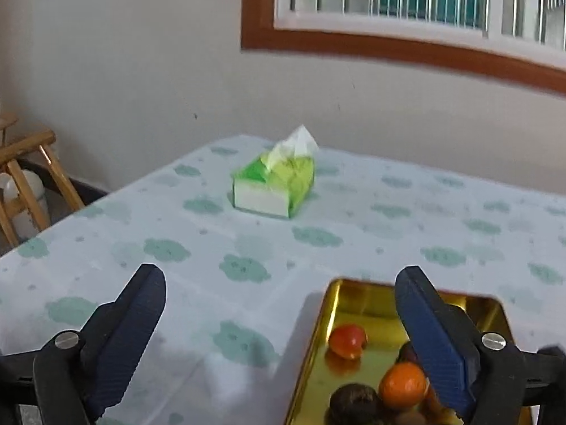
- How wide do my fingers need to spread to hold the green tissue pack (centimeters)?
= 10.4
- Distance from the dark brown round fruit located at column 354, row 405 to the green tissue pack located at column 275, row 183 (centimeters)?
= 33.8
- depth from camera for the dark brown round fruit located at column 354, row 405
Answer in centimeters.
= 20.6
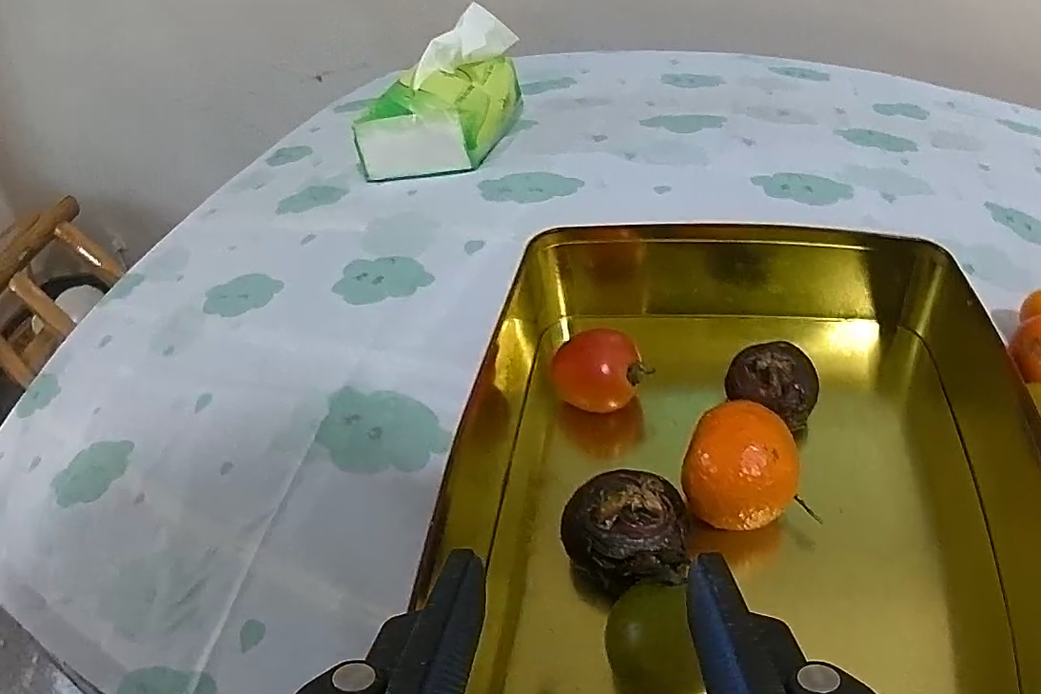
- How wide do my fingers need to spread to hold the small red tomato located at column 598, row 367 (centimeters)?
= 3.3
- Distance from the bright orange mandarin located at column 740, row 475 to the small red tomato located at column 598, row 367 (centimeters)?
= 6.9
- depth from camera for the bright orange mandarin located at column 740, row 475
Answer in centimeters.
= 16.3
